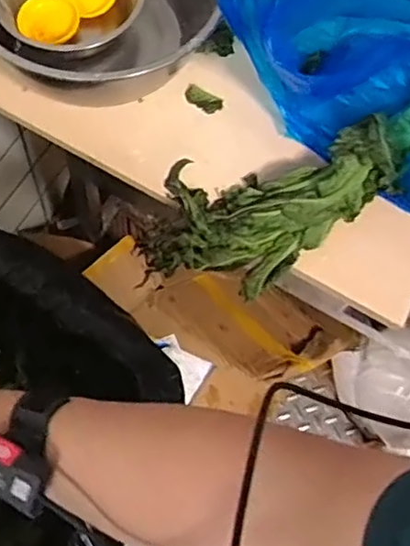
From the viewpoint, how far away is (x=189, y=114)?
84.1 centimetres

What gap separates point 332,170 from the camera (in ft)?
2.53

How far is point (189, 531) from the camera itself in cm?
43.2

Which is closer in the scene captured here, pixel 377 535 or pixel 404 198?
pixel 377 535

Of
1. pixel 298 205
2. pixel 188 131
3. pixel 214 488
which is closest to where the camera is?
pixel 214 488

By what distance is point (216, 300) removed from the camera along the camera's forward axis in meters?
1.43

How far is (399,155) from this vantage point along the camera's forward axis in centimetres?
80.2

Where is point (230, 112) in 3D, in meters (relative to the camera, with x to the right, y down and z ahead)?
(0.036, -0.225, 0.838)

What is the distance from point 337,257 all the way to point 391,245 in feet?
0.25

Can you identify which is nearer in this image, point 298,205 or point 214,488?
point 214,488

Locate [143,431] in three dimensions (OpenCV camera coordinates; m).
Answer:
(-0.046, 0.110, 0.461)

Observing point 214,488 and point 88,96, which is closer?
point 214,488

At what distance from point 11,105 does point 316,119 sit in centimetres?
42.9

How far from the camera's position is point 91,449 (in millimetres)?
468

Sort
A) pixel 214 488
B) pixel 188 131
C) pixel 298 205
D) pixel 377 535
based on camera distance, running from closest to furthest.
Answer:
pixel 377 535, pixel 214 488, pixel 298 205, pixel 188 131

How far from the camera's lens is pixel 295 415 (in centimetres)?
150.3

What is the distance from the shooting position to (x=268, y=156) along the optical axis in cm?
82.4

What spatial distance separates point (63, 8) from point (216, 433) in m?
0.65

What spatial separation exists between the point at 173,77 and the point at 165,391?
1.373ft

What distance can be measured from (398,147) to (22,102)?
1.655 feet

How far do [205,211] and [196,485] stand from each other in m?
0.40

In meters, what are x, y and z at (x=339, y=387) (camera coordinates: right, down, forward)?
(0.298, 0.248, 1.518)

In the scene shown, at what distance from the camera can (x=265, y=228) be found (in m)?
0.77
